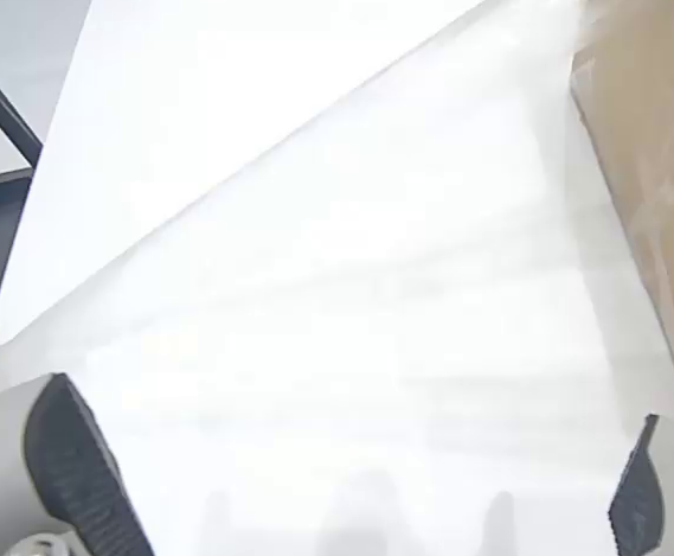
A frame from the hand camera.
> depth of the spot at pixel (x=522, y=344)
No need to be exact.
25 cm
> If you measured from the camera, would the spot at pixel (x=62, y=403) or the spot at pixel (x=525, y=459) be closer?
The spot at pixel (x=62, y=403)
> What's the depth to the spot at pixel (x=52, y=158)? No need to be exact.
37 cm
